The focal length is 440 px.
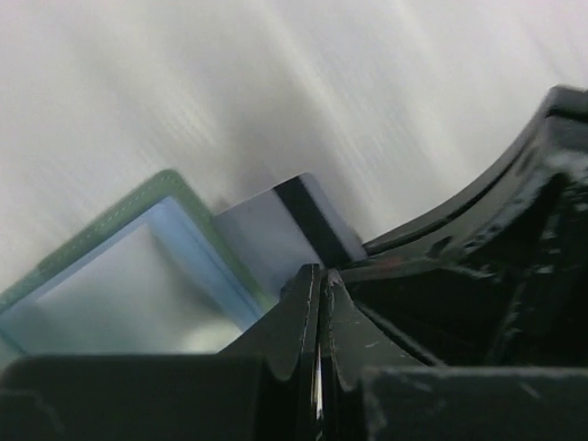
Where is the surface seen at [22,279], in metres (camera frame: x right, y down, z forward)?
(-0.092, 0.020, 0.152)

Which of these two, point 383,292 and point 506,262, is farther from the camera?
point 383,292

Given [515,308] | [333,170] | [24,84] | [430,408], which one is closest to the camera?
[430,408]

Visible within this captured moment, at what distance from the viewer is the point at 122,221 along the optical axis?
0.543 feet

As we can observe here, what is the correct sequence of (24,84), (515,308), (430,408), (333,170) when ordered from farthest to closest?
(333,170) > (24,84) > (515,308) > (430,408)

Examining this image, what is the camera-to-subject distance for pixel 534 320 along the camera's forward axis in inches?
4.08

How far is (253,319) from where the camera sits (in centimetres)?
18.5

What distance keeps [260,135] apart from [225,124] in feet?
0.05

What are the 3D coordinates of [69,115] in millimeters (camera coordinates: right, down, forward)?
(-79, -37, 159)

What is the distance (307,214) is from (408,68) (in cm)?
12.3

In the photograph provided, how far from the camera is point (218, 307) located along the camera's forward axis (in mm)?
179

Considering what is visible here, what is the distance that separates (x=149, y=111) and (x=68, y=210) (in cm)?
4.7

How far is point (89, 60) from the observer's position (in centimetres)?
16.2

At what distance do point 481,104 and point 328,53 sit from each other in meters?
0.10

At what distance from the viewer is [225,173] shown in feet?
0.60

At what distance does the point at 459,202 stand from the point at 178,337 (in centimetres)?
11.4

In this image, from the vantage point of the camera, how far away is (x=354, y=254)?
0.15m

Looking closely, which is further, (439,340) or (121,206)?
(121,206)

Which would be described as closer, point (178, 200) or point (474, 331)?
point (474, 331)

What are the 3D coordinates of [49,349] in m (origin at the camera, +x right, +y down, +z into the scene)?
(-0.084, 0.044, 0.154)

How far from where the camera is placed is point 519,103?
0.27 m

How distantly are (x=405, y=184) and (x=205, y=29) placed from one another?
0.389 feet

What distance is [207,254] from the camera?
0.587 feet
